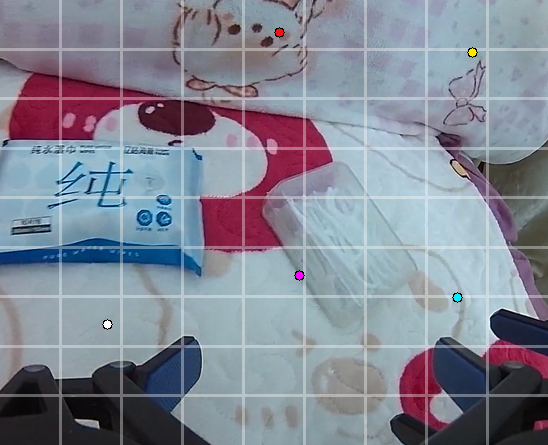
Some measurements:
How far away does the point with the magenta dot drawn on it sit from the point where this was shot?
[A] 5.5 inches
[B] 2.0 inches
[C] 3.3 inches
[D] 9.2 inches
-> D
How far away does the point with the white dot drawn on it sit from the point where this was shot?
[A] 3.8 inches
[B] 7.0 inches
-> B
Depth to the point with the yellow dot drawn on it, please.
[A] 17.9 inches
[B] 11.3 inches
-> B
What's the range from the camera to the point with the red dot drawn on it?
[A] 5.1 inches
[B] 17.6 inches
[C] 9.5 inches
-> C
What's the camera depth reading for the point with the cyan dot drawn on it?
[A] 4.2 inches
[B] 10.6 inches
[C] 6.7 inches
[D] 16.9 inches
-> B
